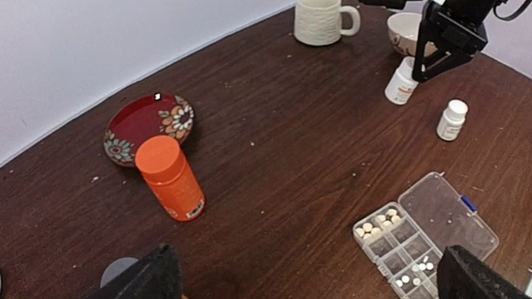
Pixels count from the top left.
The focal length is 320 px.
(1) How far ahead of your fingertips is the small white bottle at pixel (452, 122), counting only the way the gripper faces?
Options: 52.7 centimetres | 31.6 centimetres | 87.8 centimetres | 19.0 centimetres
Solution: 31.6 centimetres
(2) does the gripper need to shift left to line up with the small white bottle at pixel (452, 122)
Options: Yes | No
Solution: No
(3) Should the end effector go left or right so it's aligned with the orange bottle at pixel (161, 161)?
Options: right | left
Solution: left
(4) How much farther forward along the gripper's axis is the orange bottle at pixel (161, 161) than the fingertips?
Options: 1.8 centimetres | 18.2 centimetres | 3.9 centimetres | 8.5 centimetres
Solution: 18.2 centimetres
